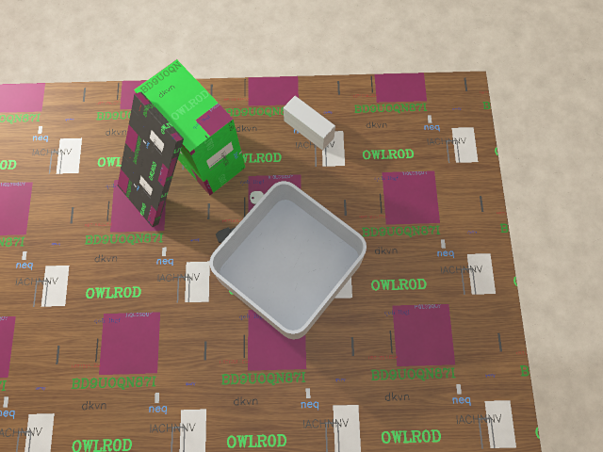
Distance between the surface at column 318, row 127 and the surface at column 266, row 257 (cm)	21cm
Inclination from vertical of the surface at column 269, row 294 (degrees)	90°
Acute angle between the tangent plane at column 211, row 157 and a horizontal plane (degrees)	90°
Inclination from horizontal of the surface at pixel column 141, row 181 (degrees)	61°
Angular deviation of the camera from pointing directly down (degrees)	18°
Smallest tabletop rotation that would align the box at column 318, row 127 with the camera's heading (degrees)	49°
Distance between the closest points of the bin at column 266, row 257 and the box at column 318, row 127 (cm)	10cm
